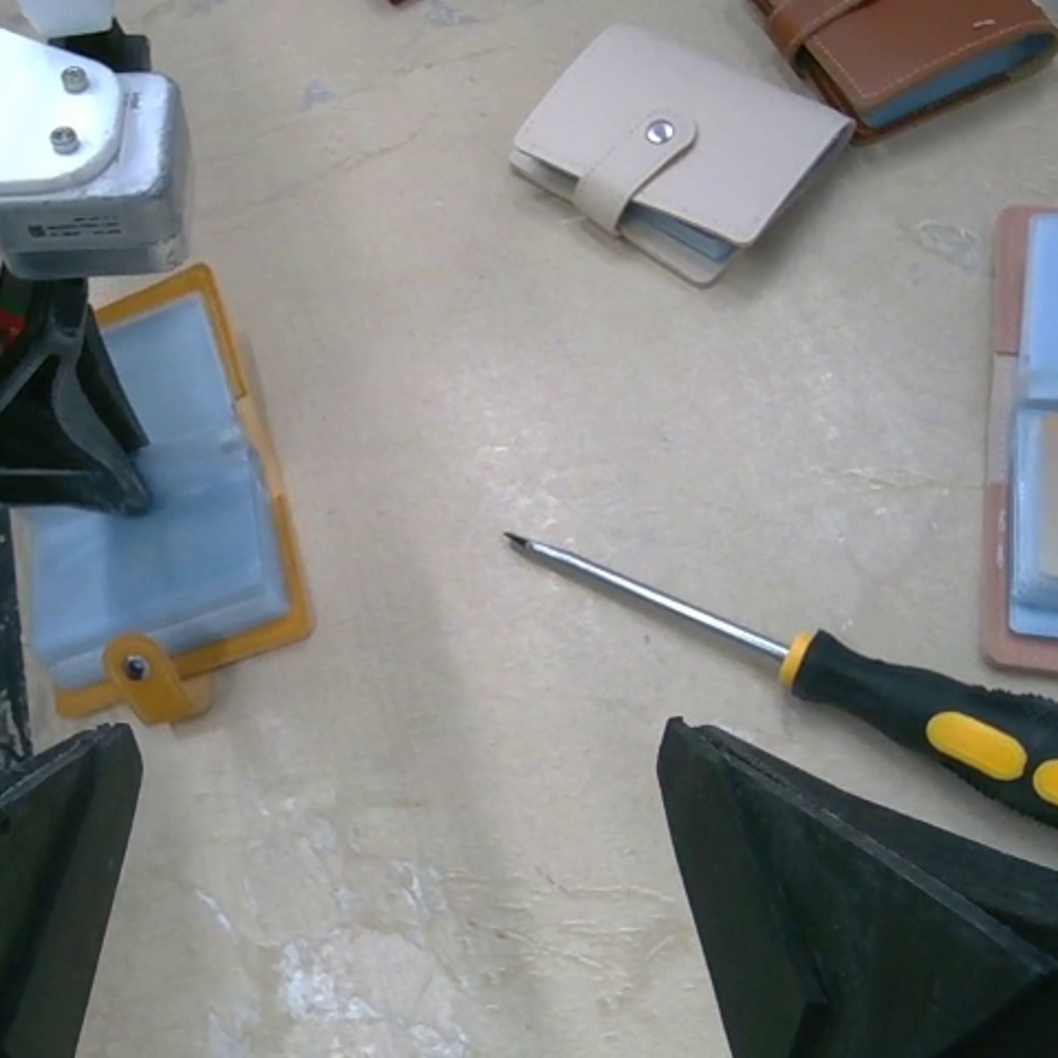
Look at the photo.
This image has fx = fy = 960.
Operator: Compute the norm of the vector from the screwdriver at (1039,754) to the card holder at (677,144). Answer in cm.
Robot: 23.2 centimeters
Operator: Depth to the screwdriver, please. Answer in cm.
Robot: 24.1 centimeters
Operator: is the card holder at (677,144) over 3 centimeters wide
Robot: Yes
